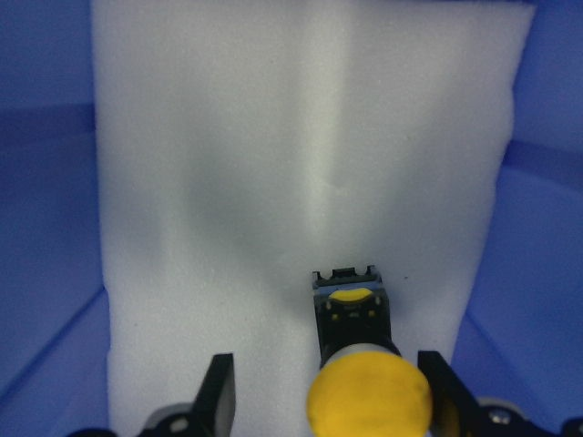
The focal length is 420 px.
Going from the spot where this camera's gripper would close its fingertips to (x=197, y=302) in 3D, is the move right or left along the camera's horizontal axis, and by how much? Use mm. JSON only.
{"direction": "left", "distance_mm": 58}

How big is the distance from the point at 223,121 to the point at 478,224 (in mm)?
122

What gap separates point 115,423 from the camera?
22.2 centimetres

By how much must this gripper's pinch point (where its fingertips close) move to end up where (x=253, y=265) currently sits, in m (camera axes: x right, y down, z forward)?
(-0.030, -0.036, 0.037)

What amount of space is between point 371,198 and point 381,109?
0.125 feet

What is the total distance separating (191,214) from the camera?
19.0 centimetres

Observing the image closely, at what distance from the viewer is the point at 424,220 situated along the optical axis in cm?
19.2

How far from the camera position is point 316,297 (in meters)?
0.172

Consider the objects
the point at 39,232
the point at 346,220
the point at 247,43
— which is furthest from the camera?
the point at 346,220

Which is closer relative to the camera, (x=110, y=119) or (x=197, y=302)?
(x=110, y=119)

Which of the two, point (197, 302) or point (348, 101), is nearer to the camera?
point (348, 101)

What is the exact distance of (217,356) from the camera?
0.150m

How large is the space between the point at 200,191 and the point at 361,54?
3.49 inches

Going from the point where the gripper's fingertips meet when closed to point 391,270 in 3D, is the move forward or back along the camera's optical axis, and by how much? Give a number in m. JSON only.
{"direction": "forward", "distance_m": 0.039}

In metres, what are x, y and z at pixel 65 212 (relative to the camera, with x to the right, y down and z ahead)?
(-0.086, -0.002, 0.160)

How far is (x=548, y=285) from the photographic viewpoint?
154 mm

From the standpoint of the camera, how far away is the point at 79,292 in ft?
0.578

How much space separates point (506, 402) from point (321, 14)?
16.9cm

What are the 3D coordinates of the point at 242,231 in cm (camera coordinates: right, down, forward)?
(-2.3, 0.6, 19.3)

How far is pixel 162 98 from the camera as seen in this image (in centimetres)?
17.5

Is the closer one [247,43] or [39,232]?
[39,232]

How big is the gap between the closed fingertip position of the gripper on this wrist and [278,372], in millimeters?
61

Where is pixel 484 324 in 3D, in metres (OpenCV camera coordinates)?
(0.086, 0.048, 0.191)

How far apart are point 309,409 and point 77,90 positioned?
14.2 cm

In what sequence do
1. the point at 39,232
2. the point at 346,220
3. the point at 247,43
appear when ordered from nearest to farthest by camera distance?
the point at 39,232, the point at 247,43, the point at 346,220

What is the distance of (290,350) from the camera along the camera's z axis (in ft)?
0.691

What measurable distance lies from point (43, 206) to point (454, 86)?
16.3 centimetres
